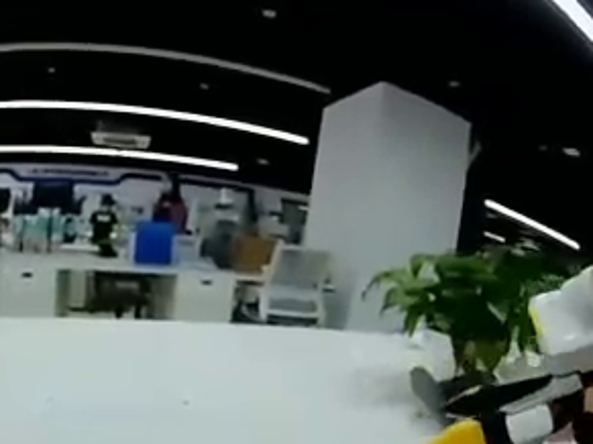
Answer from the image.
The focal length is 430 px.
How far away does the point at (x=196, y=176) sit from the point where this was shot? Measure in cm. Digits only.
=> 486.4
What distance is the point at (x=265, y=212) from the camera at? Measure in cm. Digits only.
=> 482.8
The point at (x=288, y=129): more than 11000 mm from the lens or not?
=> no
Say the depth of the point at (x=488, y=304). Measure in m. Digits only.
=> 0.678
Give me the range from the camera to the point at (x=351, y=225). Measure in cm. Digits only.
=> 328.3
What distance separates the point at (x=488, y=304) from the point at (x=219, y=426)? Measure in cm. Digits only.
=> 48.2
